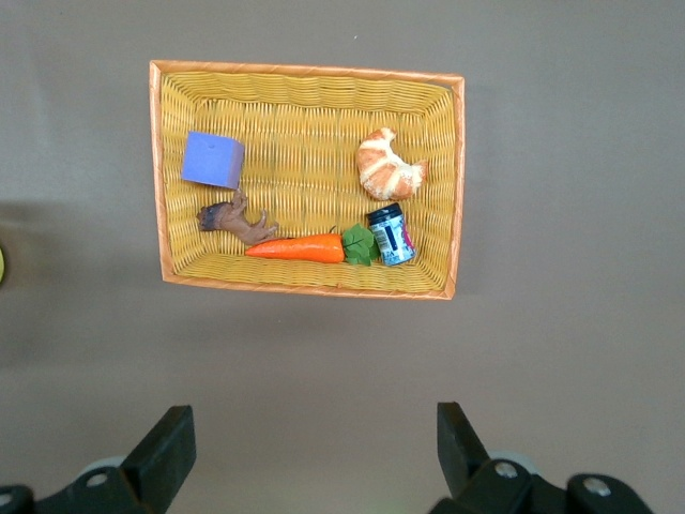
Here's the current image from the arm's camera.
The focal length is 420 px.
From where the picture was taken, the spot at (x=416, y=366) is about 63 centimetres away.
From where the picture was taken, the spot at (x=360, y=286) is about 56 centimetres away.
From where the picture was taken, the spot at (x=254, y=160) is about 59 centimetres away.
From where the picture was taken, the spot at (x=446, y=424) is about 13 centimetres away.
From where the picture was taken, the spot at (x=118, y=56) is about 58 centimetres away.
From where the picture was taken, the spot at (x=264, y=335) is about 63 centimetres away.
